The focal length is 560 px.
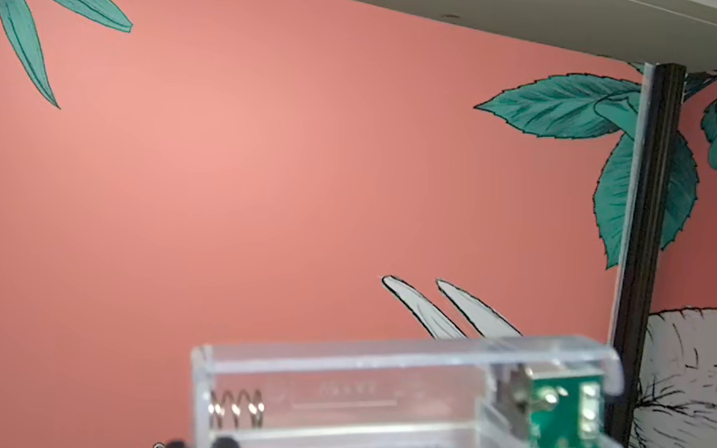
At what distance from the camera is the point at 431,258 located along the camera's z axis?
961 millimetres

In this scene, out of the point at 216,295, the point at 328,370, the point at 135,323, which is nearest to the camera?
the point at 328,370

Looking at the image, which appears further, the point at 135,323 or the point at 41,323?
the point at 135,323

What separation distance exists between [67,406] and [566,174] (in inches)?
33.67

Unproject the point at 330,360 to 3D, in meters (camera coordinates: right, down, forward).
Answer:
(-0.006, 0.023, 0.107)

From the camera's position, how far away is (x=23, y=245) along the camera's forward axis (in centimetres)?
65.1

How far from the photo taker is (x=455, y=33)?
93.9 cm

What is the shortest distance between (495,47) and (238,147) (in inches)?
18.06

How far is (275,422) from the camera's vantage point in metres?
0.106

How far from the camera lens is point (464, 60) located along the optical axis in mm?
951

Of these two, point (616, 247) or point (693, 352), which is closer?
point (693, 352)

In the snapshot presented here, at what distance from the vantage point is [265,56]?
0.787 m

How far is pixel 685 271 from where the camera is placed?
1.053 metres

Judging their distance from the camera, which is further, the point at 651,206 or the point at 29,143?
the point at 651,206

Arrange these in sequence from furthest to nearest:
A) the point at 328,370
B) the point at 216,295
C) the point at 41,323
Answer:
the point at 216,295 → the point at 41,323 → the point at 328,370

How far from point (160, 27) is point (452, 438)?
0.714 meters

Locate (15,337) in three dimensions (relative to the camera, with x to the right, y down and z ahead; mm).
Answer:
(-444, 144, 661)

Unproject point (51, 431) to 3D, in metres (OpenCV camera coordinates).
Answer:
(-0.408, 0.264, 0.700)

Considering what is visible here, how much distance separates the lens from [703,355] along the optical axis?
1020mm

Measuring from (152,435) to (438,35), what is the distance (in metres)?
0.709

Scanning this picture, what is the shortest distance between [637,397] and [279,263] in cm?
63.9

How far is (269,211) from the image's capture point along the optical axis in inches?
32.22

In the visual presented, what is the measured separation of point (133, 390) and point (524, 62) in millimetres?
779
